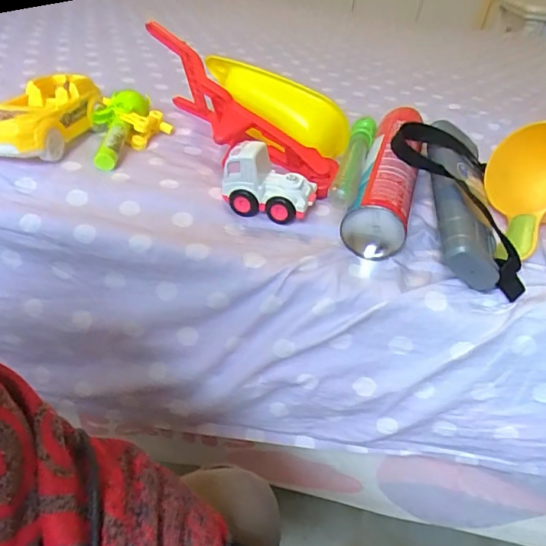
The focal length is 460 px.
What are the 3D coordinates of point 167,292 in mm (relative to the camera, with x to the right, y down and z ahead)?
(-106, 20, 466)

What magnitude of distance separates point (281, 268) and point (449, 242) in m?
0.160

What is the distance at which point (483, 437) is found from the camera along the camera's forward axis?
469 millimetres

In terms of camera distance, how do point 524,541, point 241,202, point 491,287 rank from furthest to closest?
point 524,541, point 241,202, point 491,287

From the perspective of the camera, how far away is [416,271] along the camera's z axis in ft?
1.553

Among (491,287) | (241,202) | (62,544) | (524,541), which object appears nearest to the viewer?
(62,544)

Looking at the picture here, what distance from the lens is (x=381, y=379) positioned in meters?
0.464

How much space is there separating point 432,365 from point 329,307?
0.374ft

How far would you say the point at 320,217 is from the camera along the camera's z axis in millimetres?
515

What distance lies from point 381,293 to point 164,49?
2.085 ft

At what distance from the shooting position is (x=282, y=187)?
0.487 meters

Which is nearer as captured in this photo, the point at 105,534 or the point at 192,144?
the point at 105,534

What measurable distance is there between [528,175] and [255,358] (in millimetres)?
428

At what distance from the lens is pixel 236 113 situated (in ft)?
1.783

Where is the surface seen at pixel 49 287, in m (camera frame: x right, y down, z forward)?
(-0.235, 0.016, 0.487)

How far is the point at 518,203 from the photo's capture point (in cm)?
65.8

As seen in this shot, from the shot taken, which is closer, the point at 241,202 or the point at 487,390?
the point at 487,390

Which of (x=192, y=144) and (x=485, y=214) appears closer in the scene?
(x=485, y=214)

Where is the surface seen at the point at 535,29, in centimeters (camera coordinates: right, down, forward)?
(71.9, -66.7, 126.7)

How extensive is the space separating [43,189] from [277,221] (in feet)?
0.824

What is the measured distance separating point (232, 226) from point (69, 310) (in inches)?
7.62

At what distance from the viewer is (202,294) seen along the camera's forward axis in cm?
45.7

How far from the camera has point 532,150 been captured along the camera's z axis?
0.545 meters
